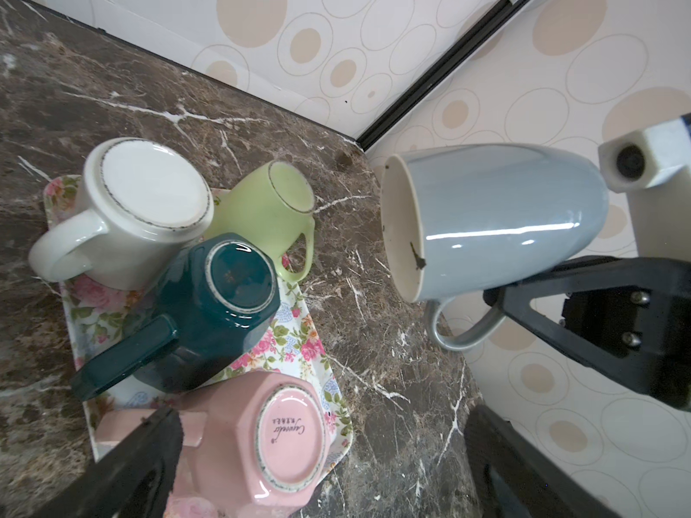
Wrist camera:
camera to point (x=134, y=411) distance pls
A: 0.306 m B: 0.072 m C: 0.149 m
C: 0.149 m
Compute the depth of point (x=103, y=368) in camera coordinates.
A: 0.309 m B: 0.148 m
B: 0.148 m
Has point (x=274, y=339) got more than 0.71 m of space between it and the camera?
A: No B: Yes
A: No
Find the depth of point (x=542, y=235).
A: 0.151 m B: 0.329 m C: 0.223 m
A: 0.151 m
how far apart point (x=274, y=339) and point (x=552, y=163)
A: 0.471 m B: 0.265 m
B: 0.265 m
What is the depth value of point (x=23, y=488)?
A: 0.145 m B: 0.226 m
A: 0.145 m
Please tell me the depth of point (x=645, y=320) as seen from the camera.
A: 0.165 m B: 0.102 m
A: 0.165 m
